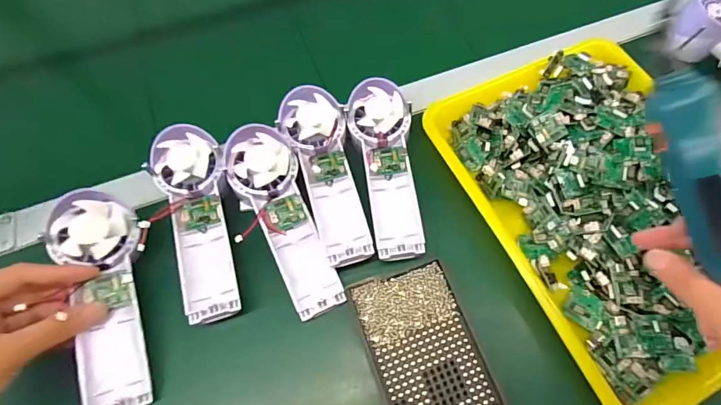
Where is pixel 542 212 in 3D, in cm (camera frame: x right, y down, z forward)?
(17.2, 0.9, 37.1)

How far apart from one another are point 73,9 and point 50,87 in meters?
0.141

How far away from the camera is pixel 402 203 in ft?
1.249

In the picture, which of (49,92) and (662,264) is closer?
(662,264)

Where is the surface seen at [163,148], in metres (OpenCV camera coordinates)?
(-0.178, -0.050, 0.395)

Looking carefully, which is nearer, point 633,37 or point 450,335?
point 450,335

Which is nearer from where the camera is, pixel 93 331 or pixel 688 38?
pixel 93 331

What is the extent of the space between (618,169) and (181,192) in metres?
0.399

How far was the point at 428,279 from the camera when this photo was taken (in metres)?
0.356

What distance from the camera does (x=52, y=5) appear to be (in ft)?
2.176

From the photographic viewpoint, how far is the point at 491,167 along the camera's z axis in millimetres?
386

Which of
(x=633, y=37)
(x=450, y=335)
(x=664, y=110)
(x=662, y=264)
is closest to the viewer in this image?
(x=664, y=110)

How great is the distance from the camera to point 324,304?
0.357 m

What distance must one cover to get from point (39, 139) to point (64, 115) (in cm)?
6.4

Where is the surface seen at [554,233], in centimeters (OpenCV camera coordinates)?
(18.3, 2.9, 36.9)

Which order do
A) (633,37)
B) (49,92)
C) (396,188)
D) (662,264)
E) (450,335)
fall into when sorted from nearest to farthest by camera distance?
(662,264)
(450,335)
(396,188)
(633,37)
(49,92)

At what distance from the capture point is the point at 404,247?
1.180ft

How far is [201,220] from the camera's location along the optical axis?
379 millimetres

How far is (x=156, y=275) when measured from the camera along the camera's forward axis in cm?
36.5

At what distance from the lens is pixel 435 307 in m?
0.347

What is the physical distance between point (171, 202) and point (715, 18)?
0.591m

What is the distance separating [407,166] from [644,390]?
26.9 cm

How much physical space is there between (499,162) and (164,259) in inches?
12.50
